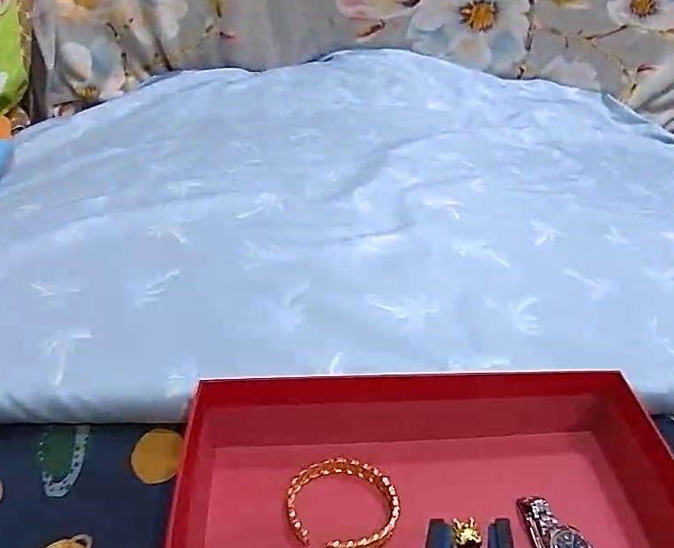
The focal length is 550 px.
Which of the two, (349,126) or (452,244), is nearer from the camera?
(452,244)

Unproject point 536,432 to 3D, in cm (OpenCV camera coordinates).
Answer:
(11.8, 9.3, 30.1)

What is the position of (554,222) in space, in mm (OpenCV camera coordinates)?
(211, -57, 515)

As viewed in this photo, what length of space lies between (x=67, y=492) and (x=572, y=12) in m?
1.034

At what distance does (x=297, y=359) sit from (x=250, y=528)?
0.103 metres

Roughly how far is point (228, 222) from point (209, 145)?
0.778 ft

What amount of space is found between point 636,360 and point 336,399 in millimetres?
202

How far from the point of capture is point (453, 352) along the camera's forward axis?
0.326 m

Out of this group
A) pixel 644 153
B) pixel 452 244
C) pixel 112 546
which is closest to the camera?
pixel 112 546

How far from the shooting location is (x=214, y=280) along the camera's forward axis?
39.0 cm

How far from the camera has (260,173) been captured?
0.573 meters

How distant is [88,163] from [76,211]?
6.27 inches

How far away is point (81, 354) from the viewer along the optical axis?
1.043 ft

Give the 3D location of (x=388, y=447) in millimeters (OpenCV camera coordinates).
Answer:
(27, 96, 294)

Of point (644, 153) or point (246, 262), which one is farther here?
point (644, 153)

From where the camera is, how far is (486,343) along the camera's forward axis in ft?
1.096

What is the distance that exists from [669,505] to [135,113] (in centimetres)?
83.2

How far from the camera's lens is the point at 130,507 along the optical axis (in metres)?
0.264

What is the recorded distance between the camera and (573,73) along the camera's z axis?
0.963 metres

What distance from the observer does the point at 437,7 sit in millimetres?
913

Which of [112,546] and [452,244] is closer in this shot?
[112,546]

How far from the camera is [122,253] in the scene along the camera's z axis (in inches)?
16.59

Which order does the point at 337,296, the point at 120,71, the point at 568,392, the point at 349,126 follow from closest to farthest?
the point at 568,392 < the point at 337,296 < the point at 349,126 < the point at 120,71
